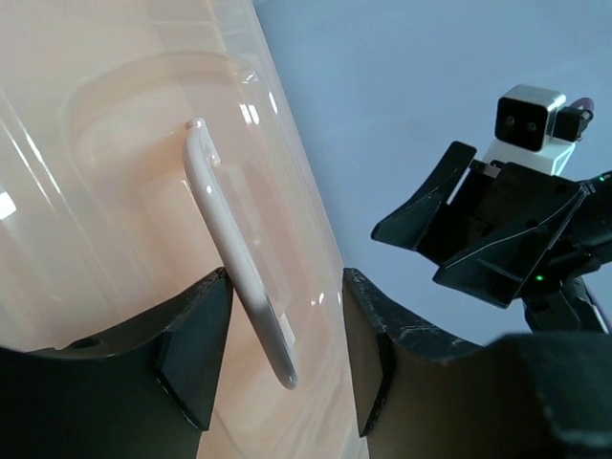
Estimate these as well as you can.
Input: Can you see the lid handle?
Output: yes
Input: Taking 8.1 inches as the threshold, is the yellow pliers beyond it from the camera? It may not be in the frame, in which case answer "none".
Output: none
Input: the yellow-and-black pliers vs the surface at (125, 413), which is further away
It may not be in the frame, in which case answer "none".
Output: none
